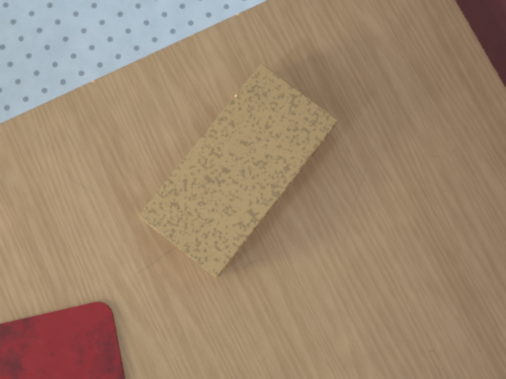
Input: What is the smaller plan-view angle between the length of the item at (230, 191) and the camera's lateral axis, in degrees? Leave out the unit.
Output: 52
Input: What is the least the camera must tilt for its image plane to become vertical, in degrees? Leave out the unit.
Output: 83
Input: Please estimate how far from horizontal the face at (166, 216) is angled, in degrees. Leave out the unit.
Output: 0
